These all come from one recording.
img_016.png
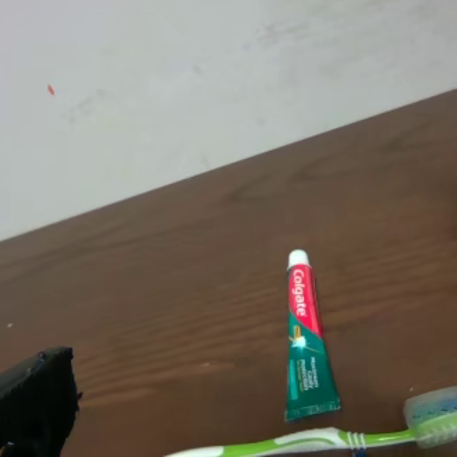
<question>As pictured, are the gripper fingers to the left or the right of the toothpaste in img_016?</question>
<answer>left</answer>
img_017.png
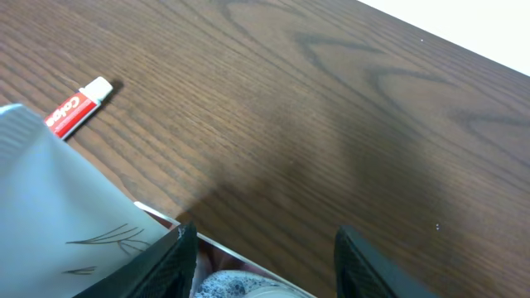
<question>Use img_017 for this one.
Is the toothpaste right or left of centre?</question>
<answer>left</answer>
